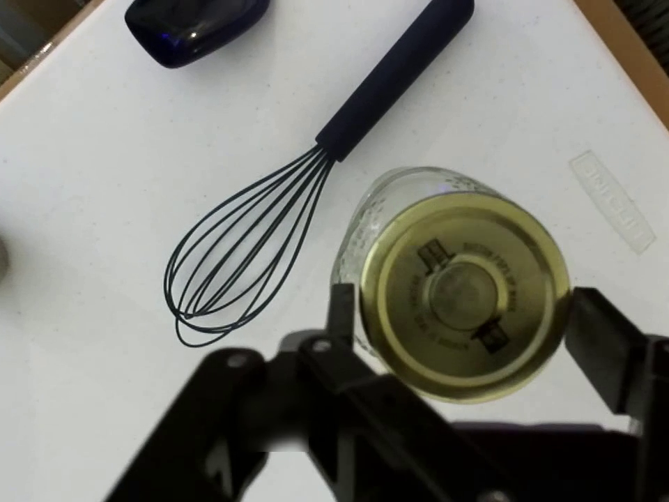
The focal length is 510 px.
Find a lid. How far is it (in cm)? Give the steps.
Location: (465, 276)
Edges: (444, 399), (481, 194)
Size in the image = √((481 - 444)² + (399 - 194)²) = 208 px
Actual size ≈ 6.2 cm
Distance from the camera = focal length · actual size / size in the image = 510 · 6.2 / 208 = 15.2 cm
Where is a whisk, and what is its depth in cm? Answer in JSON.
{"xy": [235, 253], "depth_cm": 33.9}
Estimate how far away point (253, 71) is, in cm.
32.0
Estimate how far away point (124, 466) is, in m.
0.37
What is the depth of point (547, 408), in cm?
35.5
